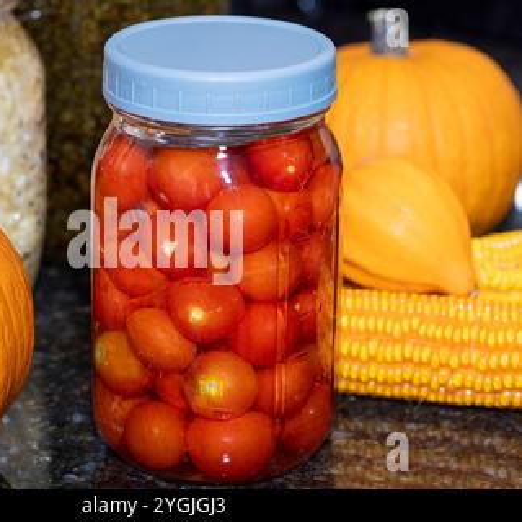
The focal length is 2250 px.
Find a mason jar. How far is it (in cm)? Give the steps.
Pixel: (216, 248)
Opposite edges: (212, 480), (219, 17)
Size in pixels = √((219 - 212)² + (480 - 17)²) = 463 px
Actual size ≈ 18.3 cm
Distance = focal length · actual size / size in pixels = 2250 · 18.3 / 463 = 88.9 cm
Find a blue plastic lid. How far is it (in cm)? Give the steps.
Pixel: (219, 70)
Opposite edges: (105, 69), (335, 72)
Size in pixels = √((335 - 105)² + (72 - 69)²) = 230 px
Actual size ≈ 8.8 cm
Distance = focal length · actual size / size in pixels = 2250 · 8.8 / 230 = 86.1 cm
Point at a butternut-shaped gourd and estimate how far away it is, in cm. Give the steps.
Pixel: (405, 230)
Opposite edges: (346, 170), (467, 292)
Size in pixels = √((467 - 346)² + (292 - 170)²) = 172 px
Actual size ≈ 7.6 cm
Distance = focal length · actual size / size in pixels = 2250 · 7.6 / 172 = 99.4 cm
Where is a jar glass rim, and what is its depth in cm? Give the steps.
Pixel: (207, 131)
Opposite edges: (113, 124), (322, 123)
Size in pixels = √((322 - 113)² + (124 - 123)²) = 209 px
Actual size ≈ 8.1 cm
Distance = focal length · actual size / size in pixels = 2250 · 8.1 / 209 = 87.2 cm
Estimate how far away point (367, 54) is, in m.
1.12
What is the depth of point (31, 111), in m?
1.03
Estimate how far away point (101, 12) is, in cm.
105.1
